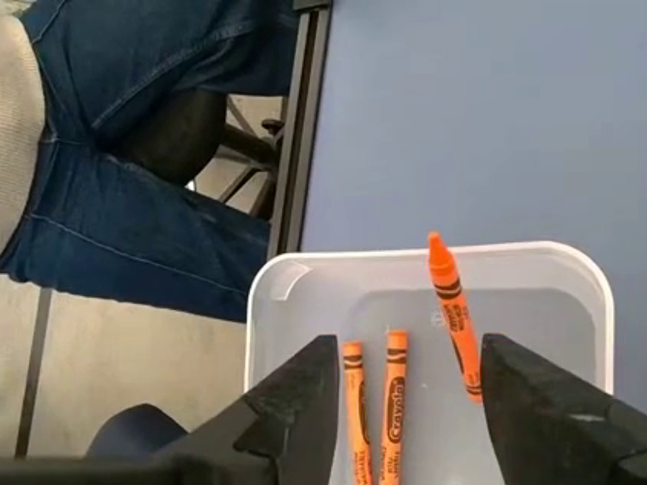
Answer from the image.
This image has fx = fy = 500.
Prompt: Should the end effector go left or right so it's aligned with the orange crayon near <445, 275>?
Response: right

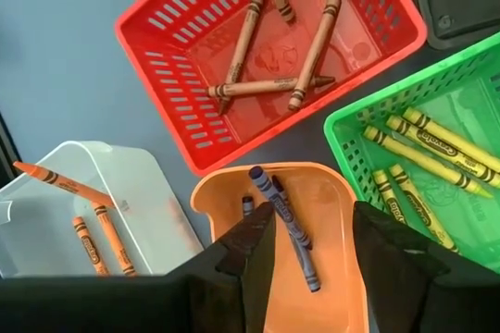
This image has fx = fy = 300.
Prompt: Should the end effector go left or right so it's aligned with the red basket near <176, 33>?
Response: left

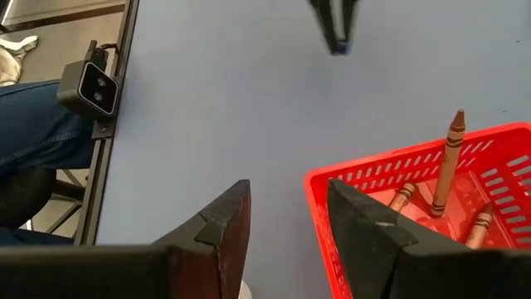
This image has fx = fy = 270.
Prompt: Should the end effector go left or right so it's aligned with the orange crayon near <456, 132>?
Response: right

